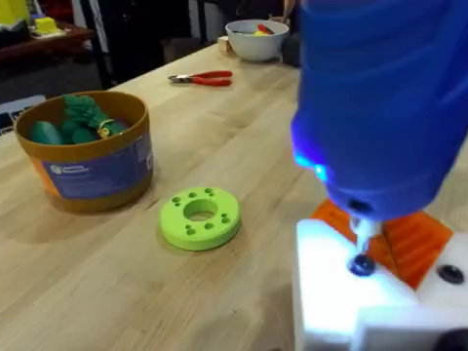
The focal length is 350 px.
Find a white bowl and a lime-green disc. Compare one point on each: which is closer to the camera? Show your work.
White bowl: at (255, 38), depth ≈ 80.1 cm
Lime-green disc: at (202, 216), depth ≈ 41.1 cm
Comparison: 41.1 < 80.1
Closer to the camera: lime-green disc
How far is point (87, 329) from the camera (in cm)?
30.0
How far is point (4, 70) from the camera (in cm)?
305.8
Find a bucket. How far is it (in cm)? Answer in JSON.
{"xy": [93, 157], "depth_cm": 36.3}
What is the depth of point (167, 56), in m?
2.135
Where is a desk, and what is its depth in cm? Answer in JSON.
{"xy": [118, 263], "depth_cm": 35.7}
